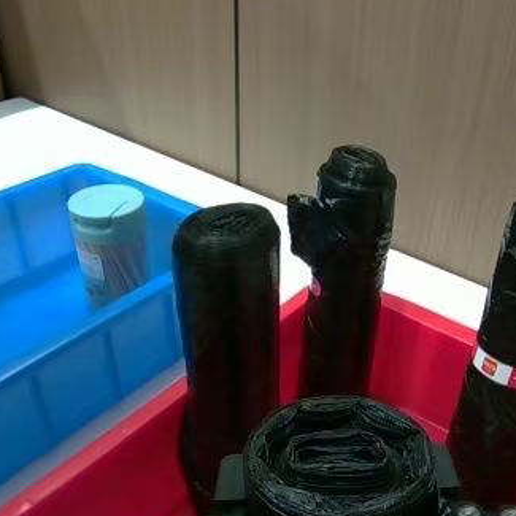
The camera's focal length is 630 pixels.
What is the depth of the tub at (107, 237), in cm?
42.0
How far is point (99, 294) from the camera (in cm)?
43.8
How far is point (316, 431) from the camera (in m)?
0.15
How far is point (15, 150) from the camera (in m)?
0.68
